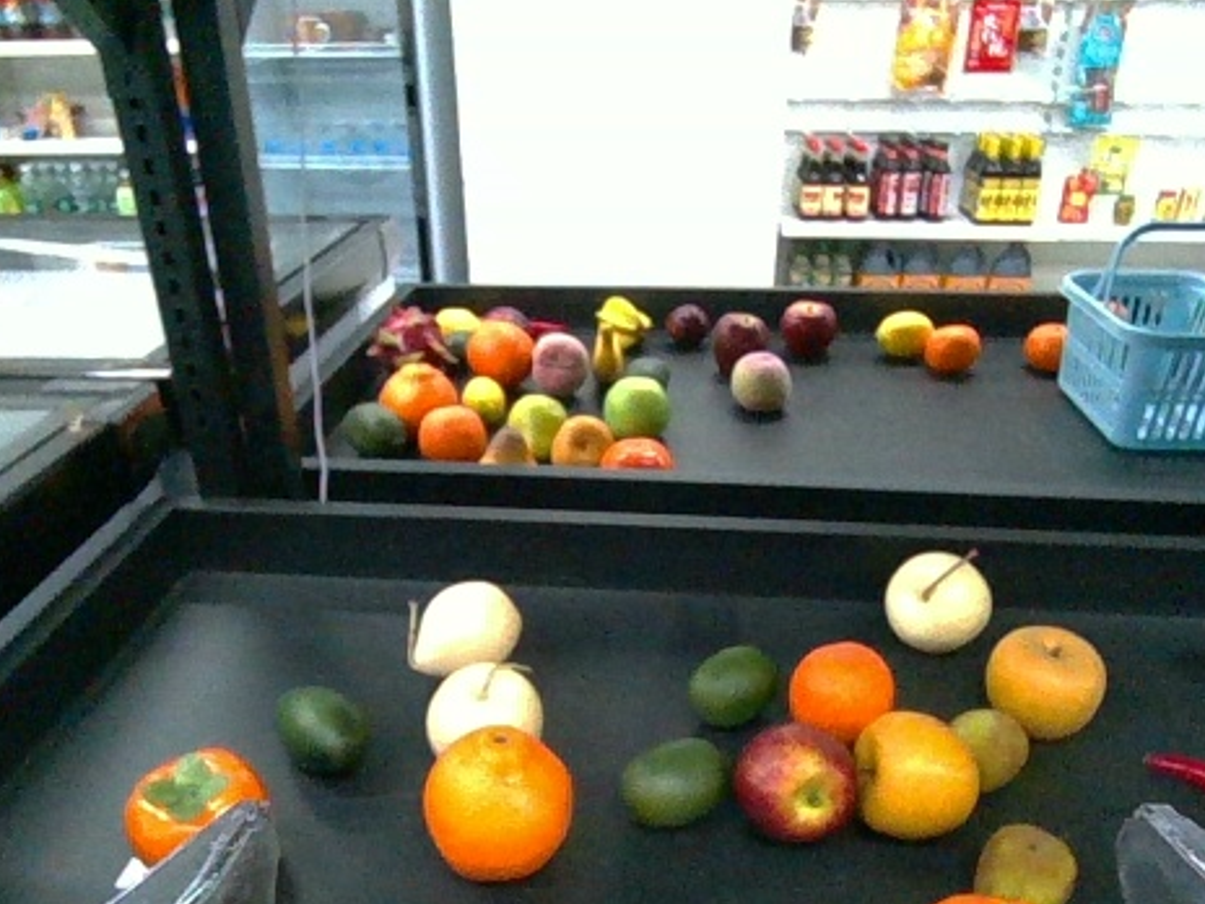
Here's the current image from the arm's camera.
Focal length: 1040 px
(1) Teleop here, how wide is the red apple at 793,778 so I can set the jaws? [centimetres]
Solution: 8.1 cm.
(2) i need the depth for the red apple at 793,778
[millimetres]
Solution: 679 mm.
